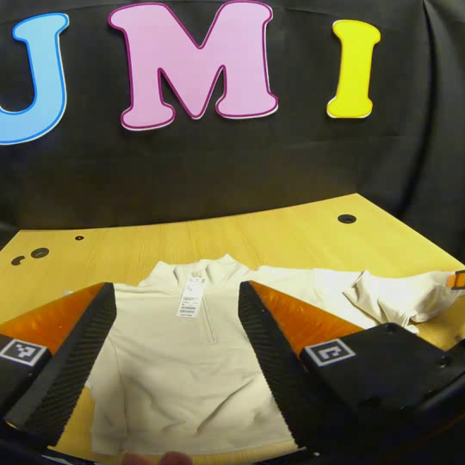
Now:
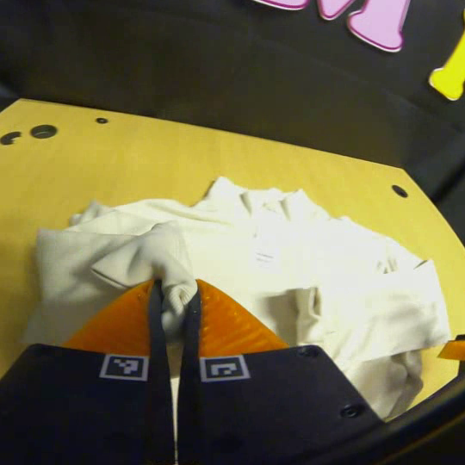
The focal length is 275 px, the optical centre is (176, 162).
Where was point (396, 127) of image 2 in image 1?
[321, 165]
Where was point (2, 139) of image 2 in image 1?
[12, 262]
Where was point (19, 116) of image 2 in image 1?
[21, 244]
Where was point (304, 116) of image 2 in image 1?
[226, 192]
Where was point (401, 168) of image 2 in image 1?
[354, 193]
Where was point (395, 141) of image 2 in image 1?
[329, 175]
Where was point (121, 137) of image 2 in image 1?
[94, 246]
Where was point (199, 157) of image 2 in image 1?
[150, 248]
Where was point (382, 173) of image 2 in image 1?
[328, 207]
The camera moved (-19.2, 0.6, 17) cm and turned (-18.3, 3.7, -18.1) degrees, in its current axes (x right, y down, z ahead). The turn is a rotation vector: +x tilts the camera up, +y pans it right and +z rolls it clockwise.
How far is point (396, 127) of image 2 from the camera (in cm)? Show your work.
In image 1: (321, 165)
Lens distortion: too large to triangulate
Depth ~ 53.9 cm
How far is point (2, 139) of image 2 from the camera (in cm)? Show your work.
In image 1: (12, 262)
Lens distortion: too large to triangulate
Depth ~ 45.3 cm
